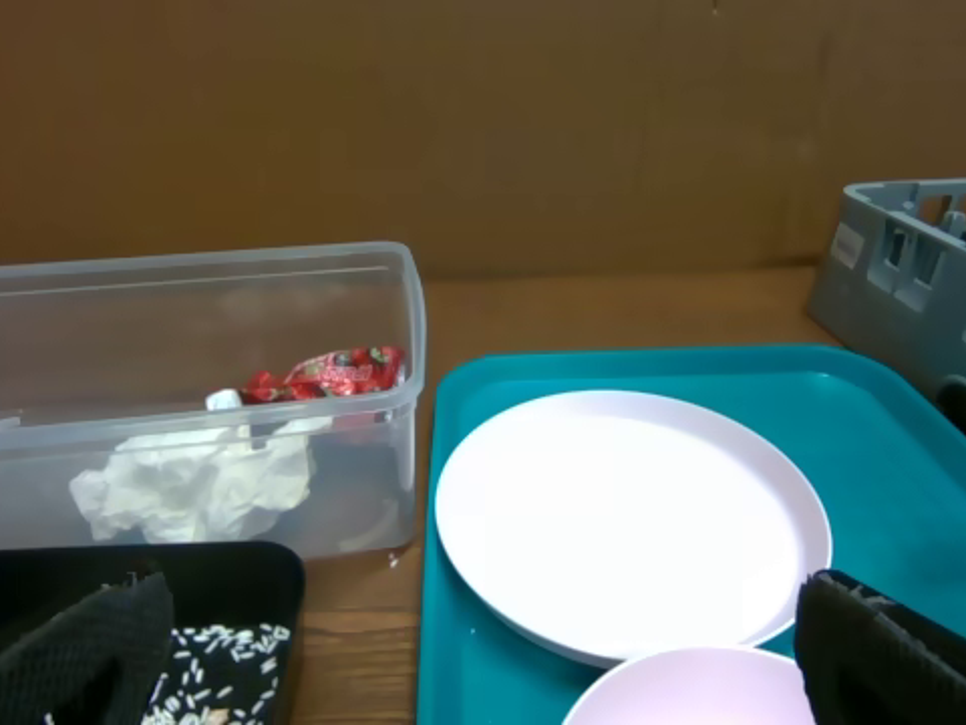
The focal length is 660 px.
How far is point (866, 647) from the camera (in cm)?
7.9
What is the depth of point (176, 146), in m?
0.555
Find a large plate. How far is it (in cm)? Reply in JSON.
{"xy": [624, 512], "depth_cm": 33.9}
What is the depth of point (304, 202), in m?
0.583
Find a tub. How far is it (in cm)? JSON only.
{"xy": [143, 303], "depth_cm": 41.4}
